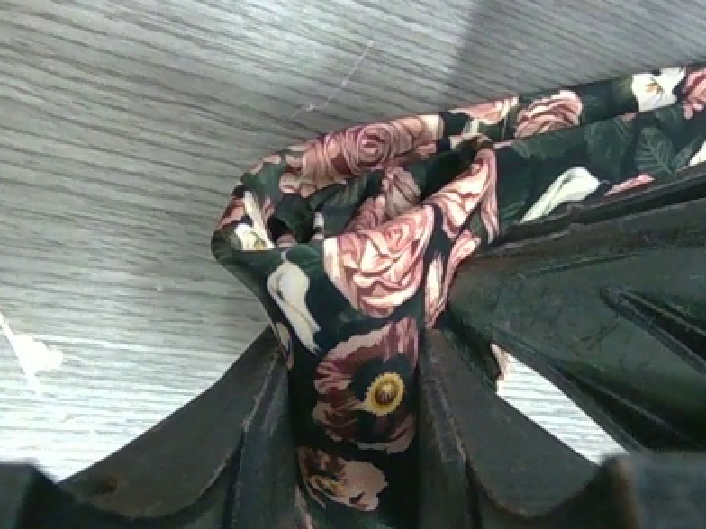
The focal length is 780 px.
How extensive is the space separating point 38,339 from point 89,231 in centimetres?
2.6

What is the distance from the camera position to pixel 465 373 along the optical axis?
0.115 metres

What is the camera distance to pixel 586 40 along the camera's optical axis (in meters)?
0.186

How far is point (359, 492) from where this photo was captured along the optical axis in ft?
0.409

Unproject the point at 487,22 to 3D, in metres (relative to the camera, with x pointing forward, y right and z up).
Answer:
(0.174, 0.030, 0.055)

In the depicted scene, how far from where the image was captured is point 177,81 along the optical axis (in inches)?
6.04

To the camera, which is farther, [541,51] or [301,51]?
[541,51]

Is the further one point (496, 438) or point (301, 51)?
point (301, 51)

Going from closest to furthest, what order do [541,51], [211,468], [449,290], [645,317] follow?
[211,468] → [645,317] → [449,290] → [541,51]

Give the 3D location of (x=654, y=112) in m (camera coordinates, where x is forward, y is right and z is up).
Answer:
(0.190, 0.075, 0.038)

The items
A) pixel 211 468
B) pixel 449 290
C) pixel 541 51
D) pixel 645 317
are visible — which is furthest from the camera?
pixel 541 51

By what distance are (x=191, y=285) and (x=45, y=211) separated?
0.035m

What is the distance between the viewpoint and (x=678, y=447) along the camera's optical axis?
0.452 ft

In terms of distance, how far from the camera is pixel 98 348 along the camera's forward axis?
0.170 m

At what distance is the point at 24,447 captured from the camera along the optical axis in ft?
0.569

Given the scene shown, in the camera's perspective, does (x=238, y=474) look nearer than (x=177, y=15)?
Yes

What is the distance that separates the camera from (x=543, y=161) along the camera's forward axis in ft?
0.605

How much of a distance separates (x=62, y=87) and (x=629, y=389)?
0.391 feet

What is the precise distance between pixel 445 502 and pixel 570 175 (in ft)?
0.402

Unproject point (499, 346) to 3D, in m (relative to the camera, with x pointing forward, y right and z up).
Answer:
(0.156, 0.029, -0.016)

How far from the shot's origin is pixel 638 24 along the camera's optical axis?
0.622 ft

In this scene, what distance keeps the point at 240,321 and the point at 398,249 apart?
0.075m

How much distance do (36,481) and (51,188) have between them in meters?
0.124
